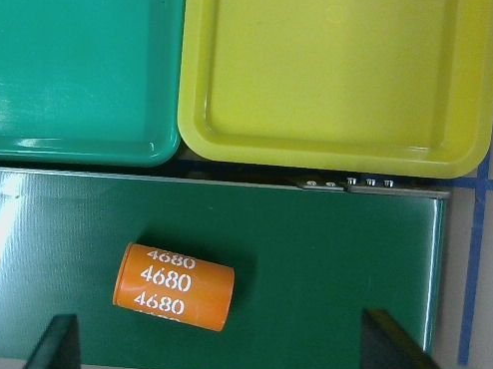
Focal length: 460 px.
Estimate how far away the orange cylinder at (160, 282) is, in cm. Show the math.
Real size ≈ 8.2 cm
Endpoints: (119, 272), (229, 300)
Size in the image = √((229 − 119)² + (300 − 272)²) = 114 px
Depth = focal length × real size / size in the image = 460 × 8.2 / 114 = 33.1 cm
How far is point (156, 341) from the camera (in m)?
0.368
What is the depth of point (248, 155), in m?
0.394
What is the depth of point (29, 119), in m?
0.425
